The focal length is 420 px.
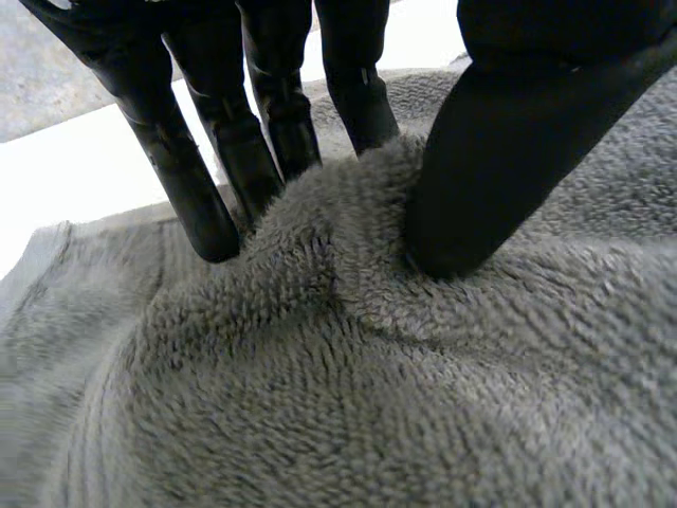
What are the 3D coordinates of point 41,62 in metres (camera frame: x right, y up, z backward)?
(-0.346, 0.227, -0.479)

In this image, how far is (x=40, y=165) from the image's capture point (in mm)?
394

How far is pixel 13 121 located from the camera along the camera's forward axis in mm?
483

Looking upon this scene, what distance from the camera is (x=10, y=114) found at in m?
0.48

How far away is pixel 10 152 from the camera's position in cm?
44.7

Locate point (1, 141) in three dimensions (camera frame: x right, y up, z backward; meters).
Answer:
(-0.397, 0.137, -0.483)

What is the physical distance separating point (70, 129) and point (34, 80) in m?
0.08

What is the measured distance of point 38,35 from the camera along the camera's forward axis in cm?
46.8

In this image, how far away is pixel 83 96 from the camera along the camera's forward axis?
514mm

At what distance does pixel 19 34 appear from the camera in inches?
18.06

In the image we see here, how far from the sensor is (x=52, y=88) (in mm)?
493

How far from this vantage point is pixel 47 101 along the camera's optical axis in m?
0.49

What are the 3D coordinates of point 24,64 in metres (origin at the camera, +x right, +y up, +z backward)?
(-0.359, 0.221, -0.471)
